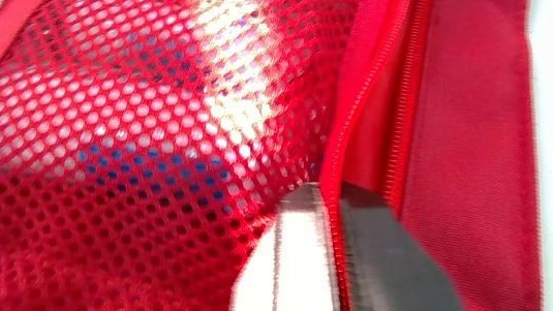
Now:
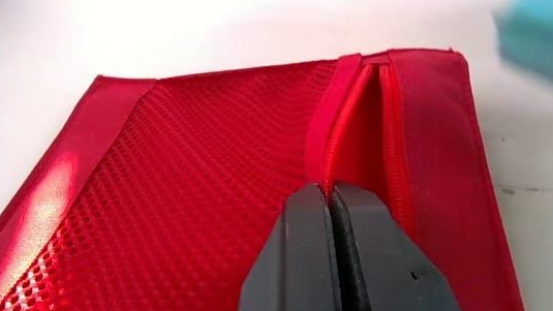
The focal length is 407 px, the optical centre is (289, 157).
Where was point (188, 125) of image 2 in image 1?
out of view
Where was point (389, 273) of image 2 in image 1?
on the gripper
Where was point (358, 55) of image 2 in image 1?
out of view
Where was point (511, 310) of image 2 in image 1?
on the gripper
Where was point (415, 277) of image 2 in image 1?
on the gripper
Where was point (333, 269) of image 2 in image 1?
on the gripper
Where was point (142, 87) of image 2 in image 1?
out of view
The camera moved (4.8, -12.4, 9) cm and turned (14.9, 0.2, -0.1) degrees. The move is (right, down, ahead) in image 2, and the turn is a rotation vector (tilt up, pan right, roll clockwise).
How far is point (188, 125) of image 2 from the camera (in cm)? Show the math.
Same point in image 1: out of view, so can't triangulate
Depth ≈ 16.9 cm
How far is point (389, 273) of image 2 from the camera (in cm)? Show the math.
Same point in image 1: it moves with the camera, so can't triangulate
Depth ≈ 6.4 cm
